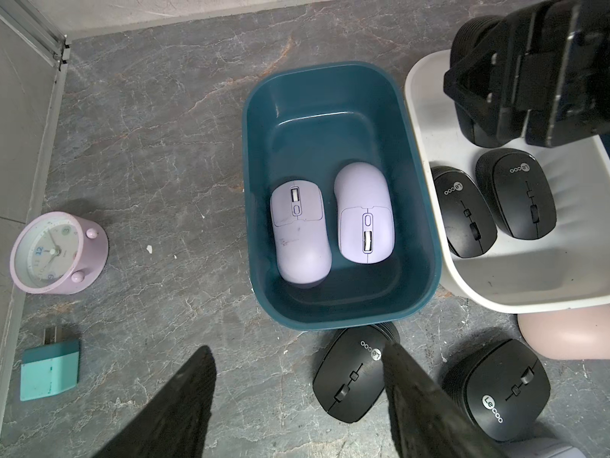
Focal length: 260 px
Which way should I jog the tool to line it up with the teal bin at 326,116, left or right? right
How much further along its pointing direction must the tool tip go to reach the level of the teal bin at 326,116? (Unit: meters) 0.284m
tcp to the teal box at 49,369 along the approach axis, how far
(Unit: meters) 0.101m
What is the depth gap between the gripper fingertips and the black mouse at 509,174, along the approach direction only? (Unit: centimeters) 19.4cm
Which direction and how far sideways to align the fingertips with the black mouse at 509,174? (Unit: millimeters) right by 218mm
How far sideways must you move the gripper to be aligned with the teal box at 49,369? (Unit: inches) left by 9.7in
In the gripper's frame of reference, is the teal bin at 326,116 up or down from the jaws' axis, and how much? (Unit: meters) up by 0.049m
